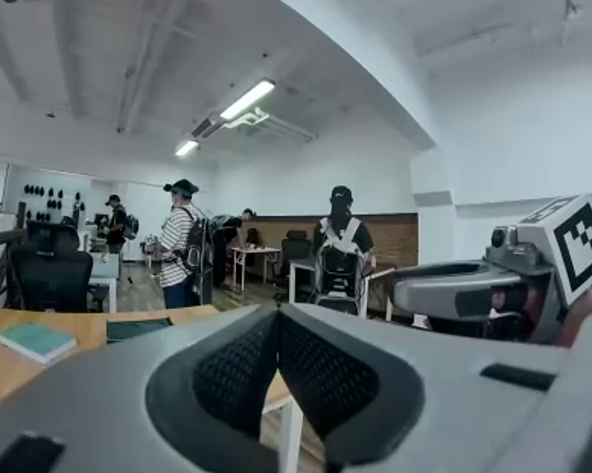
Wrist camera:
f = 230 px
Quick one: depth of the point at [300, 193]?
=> About 4.10 m.
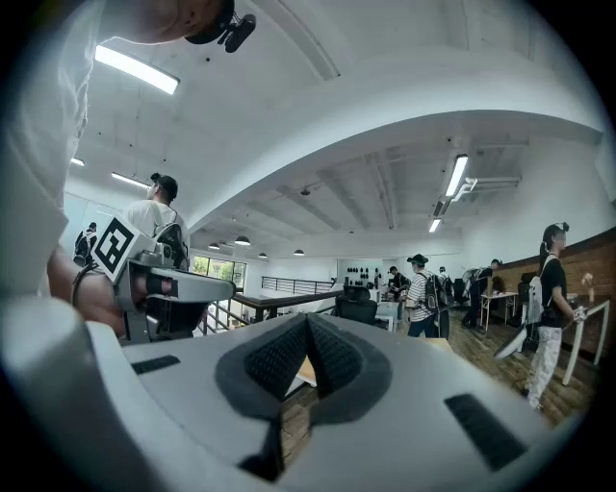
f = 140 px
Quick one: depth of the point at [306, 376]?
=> About 0.57 m.
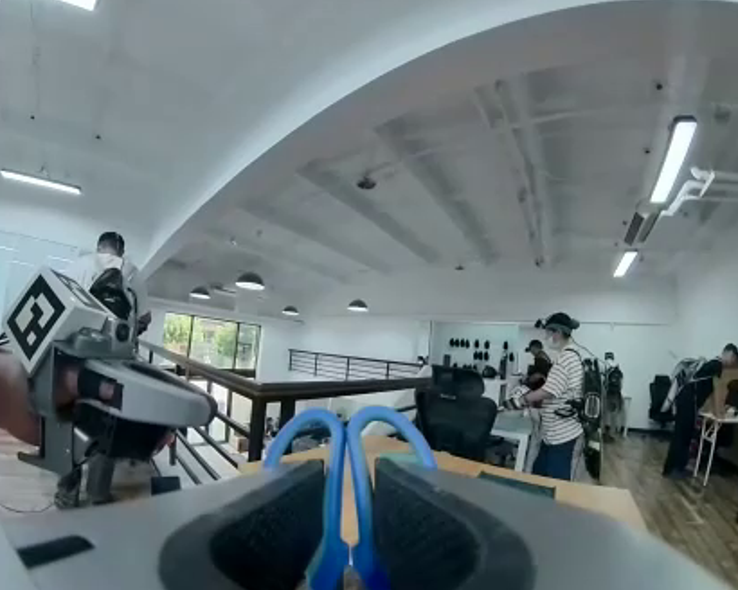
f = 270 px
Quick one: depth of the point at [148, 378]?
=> About 0.16 m.
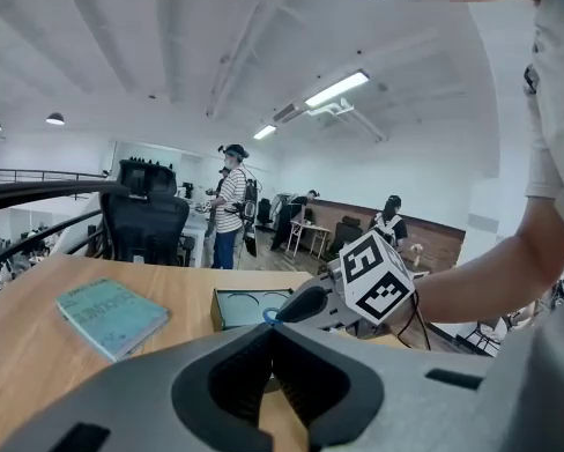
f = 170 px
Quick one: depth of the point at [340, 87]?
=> About 2.02 m.
